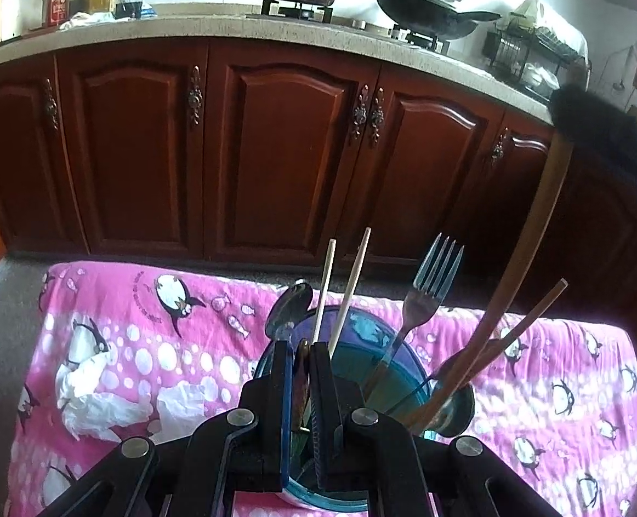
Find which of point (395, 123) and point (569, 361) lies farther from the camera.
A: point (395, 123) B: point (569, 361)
A
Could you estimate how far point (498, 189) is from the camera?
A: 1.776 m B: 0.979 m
B
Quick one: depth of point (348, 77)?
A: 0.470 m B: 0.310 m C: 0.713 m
C
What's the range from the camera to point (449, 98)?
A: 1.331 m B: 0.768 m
B
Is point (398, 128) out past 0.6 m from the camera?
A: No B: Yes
B
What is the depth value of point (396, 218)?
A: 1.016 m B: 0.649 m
A
